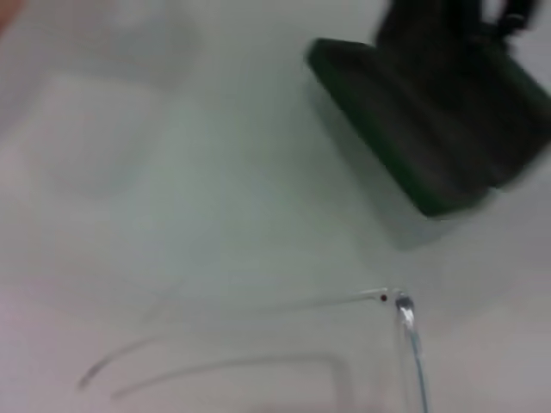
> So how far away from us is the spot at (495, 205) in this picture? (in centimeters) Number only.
46.2
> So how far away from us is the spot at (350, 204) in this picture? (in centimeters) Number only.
40.3
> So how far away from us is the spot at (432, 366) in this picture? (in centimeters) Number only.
37.9
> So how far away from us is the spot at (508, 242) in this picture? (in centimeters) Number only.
45.1
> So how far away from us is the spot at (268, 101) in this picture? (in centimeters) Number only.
40.8
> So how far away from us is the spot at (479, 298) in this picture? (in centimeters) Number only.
41.8
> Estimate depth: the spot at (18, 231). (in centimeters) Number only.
30.4
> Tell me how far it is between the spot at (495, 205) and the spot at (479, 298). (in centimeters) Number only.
9.2
